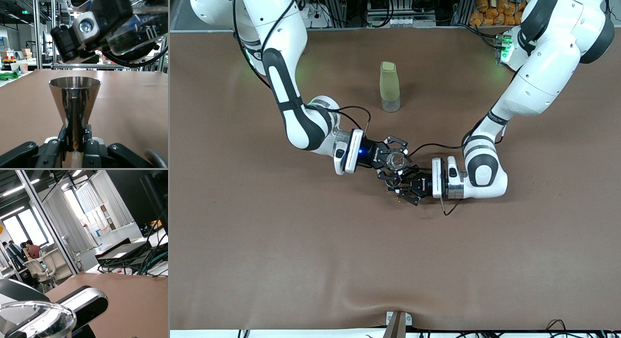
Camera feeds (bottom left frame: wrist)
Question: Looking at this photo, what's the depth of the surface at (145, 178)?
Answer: 83.6 cm

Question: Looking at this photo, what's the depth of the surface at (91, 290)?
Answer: 23.8 cm

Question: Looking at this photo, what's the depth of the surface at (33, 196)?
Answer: 128.2 cm

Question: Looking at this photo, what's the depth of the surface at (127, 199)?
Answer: 106.3 cm

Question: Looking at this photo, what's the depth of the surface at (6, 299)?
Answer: 28.6 cm

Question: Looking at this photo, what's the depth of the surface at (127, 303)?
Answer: 68.6 cm

